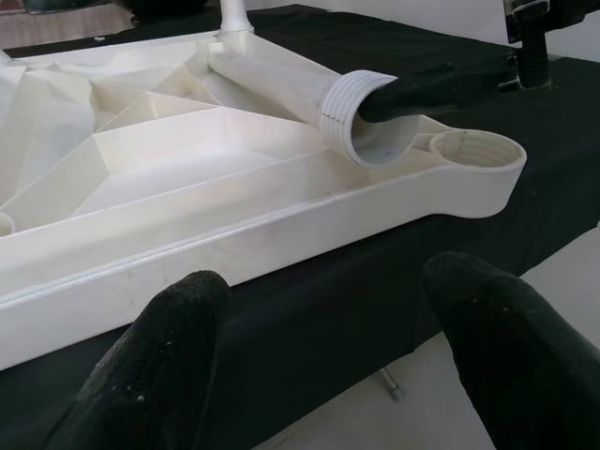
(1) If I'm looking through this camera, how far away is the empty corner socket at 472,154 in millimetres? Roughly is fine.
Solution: 249
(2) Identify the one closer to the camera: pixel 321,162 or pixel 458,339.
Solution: pixel 458,339
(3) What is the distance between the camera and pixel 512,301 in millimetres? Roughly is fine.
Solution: 70
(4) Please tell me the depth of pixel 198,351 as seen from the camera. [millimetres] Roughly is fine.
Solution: 74
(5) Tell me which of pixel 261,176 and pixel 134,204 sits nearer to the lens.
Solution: pixel 134,204
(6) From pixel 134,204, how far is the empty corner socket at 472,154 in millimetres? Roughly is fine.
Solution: 209
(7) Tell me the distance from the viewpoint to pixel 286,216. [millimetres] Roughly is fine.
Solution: 187
